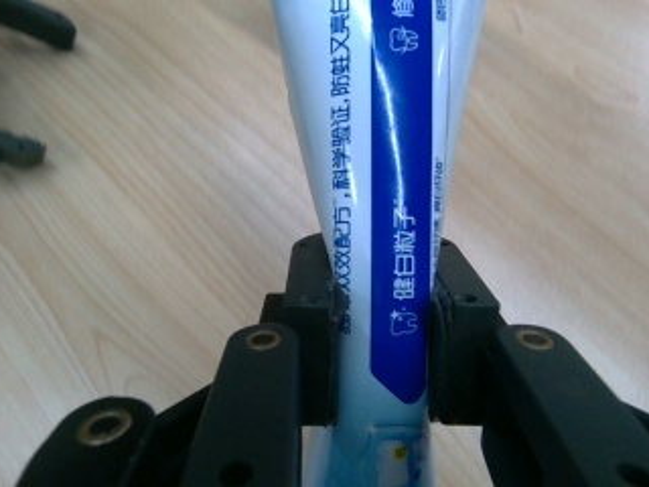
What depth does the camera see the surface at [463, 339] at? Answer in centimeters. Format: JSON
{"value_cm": 7.6}
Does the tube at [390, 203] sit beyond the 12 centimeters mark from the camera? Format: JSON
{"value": false}
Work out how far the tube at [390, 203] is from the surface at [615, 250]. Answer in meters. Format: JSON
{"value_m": 0.181}
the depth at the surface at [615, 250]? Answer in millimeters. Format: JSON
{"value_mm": 207}
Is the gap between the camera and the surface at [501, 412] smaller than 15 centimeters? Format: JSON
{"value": true}
